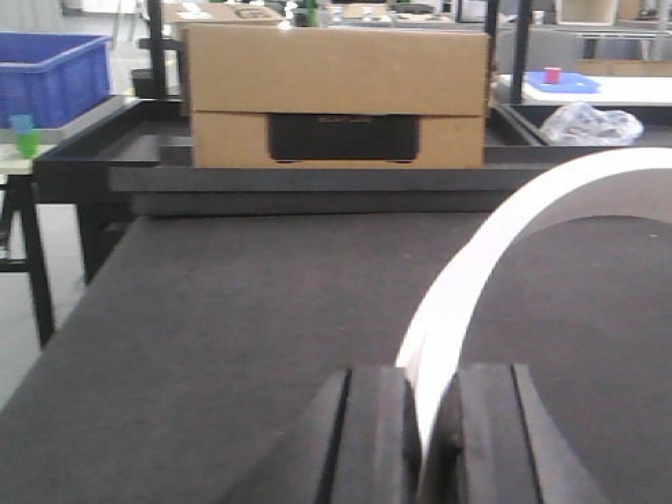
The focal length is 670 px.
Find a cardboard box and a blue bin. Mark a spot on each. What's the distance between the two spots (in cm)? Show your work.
Cardboard box: pixel (340, 91), depth ~ 104.1 cm
Blue bin: pixel (48, 75), depth ~ 155.3 cm
Offset across the image ~ 73.6 cm
Depth offset = 155.3 - 104.1 = 51.2 cm
Total distance = sqrt(offset across the image**2 + depth offset**2) = sqrt(73.6**2 + 51.2**2) = 89.7 cm
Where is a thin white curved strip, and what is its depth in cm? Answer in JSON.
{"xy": [651, 187], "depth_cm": 16.6}
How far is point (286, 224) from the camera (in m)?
1.050
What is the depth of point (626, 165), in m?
0.160
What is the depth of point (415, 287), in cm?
85.6
